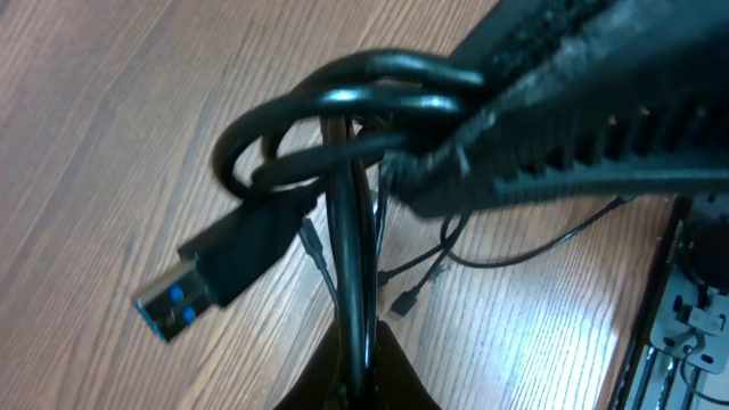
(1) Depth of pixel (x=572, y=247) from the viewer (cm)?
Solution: 36.9
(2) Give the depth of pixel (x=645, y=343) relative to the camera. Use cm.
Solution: 33.7
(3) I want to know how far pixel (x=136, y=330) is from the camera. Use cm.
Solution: 35.5
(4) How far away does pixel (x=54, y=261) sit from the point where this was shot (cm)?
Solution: 36.5
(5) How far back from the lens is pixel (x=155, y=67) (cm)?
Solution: 39.6
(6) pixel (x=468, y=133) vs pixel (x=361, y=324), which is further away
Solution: pixel (x=361, y=324)
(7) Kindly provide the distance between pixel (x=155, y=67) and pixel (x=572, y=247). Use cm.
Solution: 47.5
